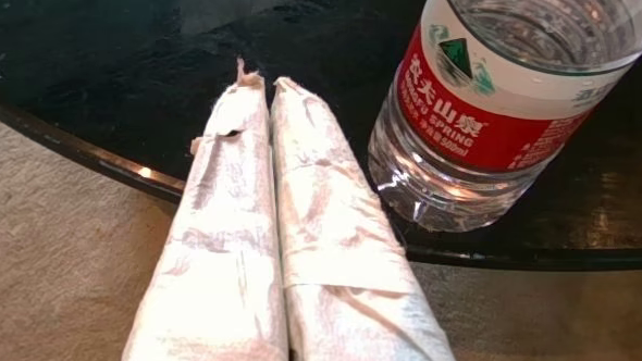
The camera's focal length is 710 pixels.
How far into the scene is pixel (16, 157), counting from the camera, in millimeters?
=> The camera is 773 millimeters from pixel (16, 157).
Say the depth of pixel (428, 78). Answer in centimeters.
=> It's 24.0 centimeters away.
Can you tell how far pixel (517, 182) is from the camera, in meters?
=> It's roughly 0.273 meters from the lens.
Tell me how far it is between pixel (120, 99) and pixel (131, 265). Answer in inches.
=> I'd say 17.7 inches.
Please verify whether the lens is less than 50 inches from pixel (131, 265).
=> yes
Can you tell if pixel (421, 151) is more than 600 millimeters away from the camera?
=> no
